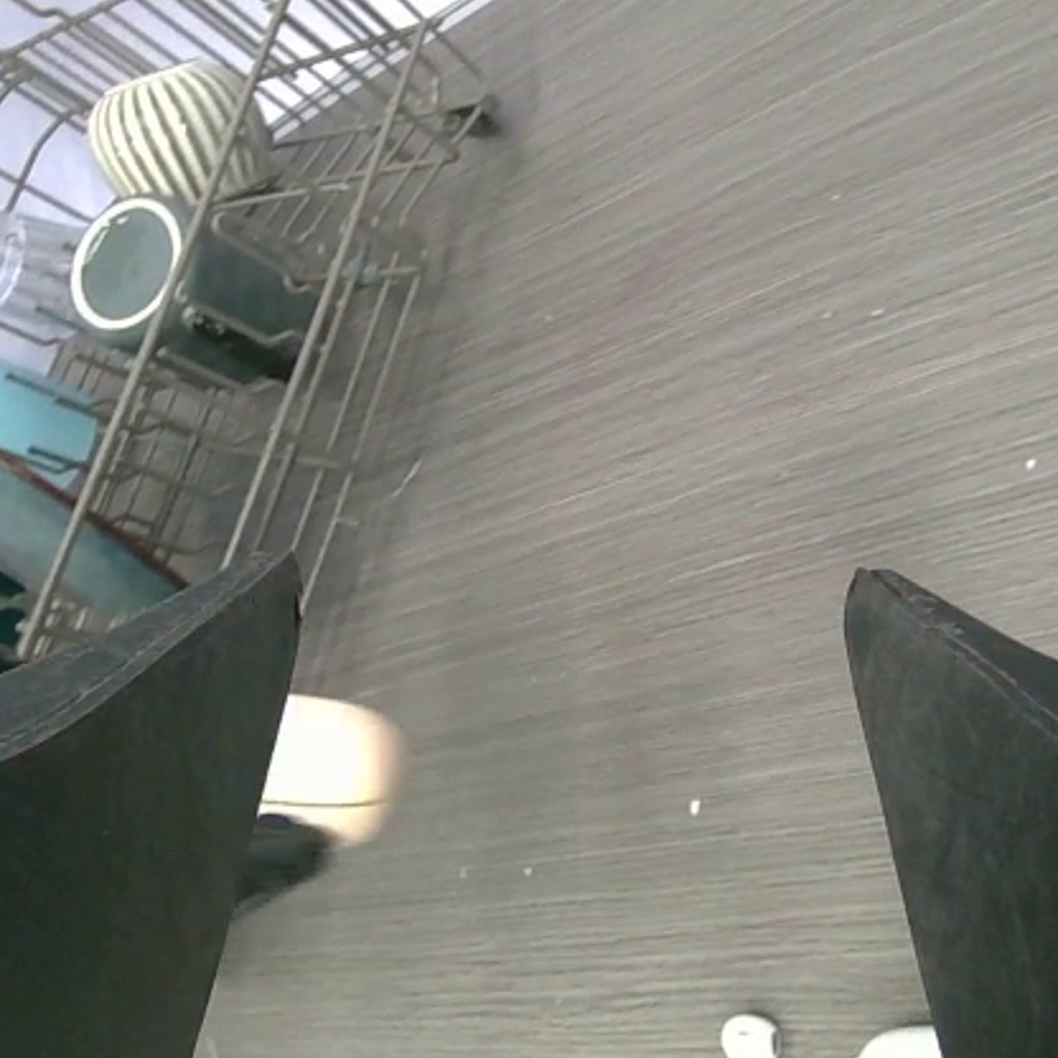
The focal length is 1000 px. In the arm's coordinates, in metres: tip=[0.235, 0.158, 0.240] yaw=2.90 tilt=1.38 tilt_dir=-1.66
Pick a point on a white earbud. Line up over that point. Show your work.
White earbud: pixel (748, 1038)
Where the gripper would land: (1005, 792)
Offset right in the picture ≈ -0.089 m
Offset up in the picture ≈ -0.071 m
Picture right, in the arm's axes = (cos(yaw), sin(yaw)) = (cos(2.90), sin(2.90)) = (-0.971, 0.239)
Picture up, in the arm's axes = (-sin(yaw), cos(yaw)) = (-0.239, -0.971)
Move = offset right × picture right + offset up × picture up = -0.089 × (-0.971, 0.239) + (-0.071) × (-0.239, -0.971) = (0.103, 0.048) m
Target = tip + move = (0.235, 0.158) + (0.103, 0.048) = (0.338, 0.206) m
Length of the move = √(0.103² + 0.048²) = 0.114 m
Lined up before the move (within 0.02 m)? 0.114 ≥ 0.02, so no
